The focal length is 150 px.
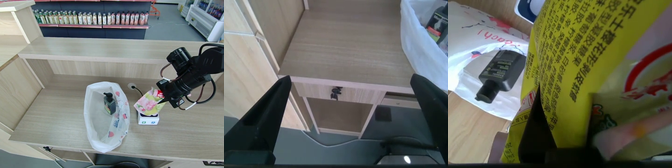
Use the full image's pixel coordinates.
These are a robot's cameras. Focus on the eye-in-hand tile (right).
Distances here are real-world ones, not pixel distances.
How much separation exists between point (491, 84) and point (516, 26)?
12.1cm

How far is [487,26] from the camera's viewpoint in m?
0.262

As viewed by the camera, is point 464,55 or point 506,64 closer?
point 464,55

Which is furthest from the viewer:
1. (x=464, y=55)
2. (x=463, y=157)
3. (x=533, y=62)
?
(x=463, y=157)

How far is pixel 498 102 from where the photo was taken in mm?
390

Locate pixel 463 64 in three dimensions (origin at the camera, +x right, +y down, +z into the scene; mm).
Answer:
(-166, -34, 250)

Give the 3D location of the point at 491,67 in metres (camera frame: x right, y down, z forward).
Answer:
(-0.137, -0.034, 0.297)

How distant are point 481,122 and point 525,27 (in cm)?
55.8

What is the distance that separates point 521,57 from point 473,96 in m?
0.162

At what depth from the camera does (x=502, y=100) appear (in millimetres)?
394

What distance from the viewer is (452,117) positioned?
59.9 centimetres

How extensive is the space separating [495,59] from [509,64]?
41mm

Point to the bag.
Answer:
(460,70)

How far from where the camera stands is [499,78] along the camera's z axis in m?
0.280

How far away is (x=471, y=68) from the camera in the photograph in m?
0.366

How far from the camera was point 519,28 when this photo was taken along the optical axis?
289mm

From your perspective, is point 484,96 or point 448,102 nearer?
point 484,96

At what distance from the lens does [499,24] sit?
0.906 ft
